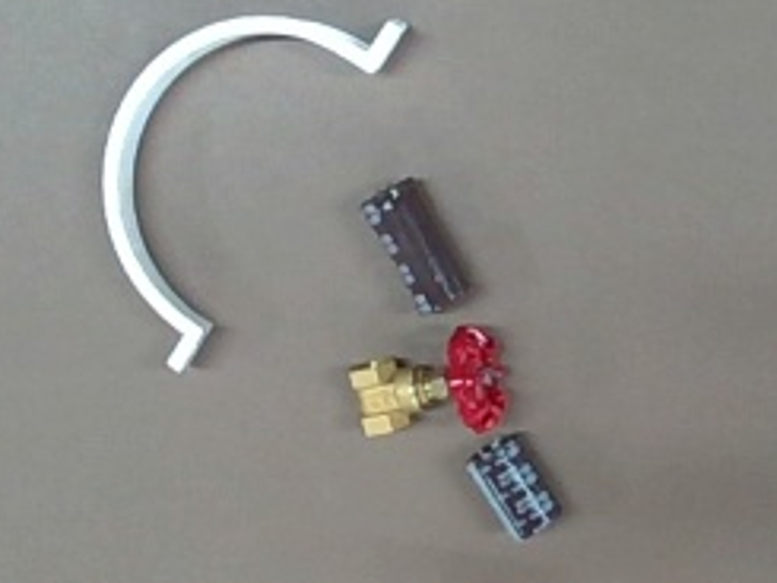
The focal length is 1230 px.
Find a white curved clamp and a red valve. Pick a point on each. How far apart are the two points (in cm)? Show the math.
White curved clamp: at (122, 153), depth ≈ 58.5 cm
Red valve: at (474, 375), depth ≈ 57.8 cm
Offset across the image ≈ 19.8 cm
Depth offset = 58.5 − 57.8 = 0.7 cm
Distance = √(offset across the image² + depth offset²) = √(19.8² + 0.7²) = 19.8 cm
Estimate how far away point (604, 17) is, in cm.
58.4
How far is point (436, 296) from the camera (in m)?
0.591
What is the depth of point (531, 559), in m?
0.641
